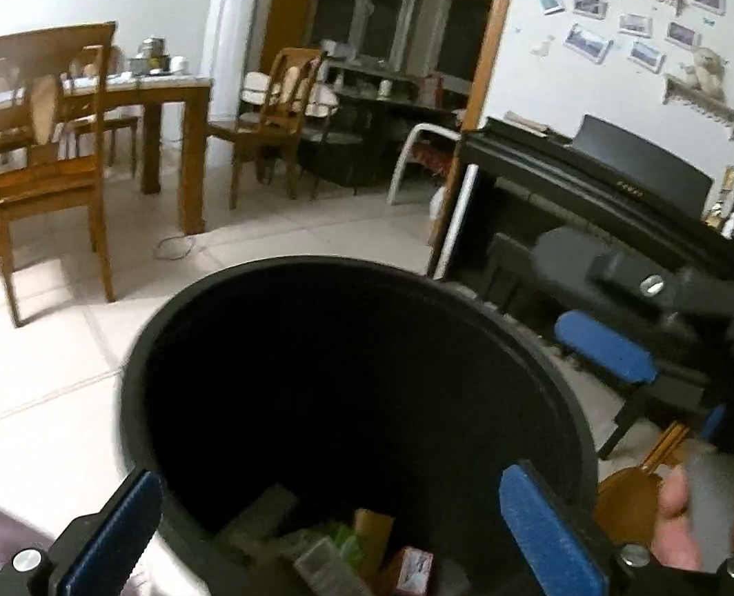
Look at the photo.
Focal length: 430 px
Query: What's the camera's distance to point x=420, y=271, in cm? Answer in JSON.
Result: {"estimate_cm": 220.1}
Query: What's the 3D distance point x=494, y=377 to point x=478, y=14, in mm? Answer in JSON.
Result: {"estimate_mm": 5284}
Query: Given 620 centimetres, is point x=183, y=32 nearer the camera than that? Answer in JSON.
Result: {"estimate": true}
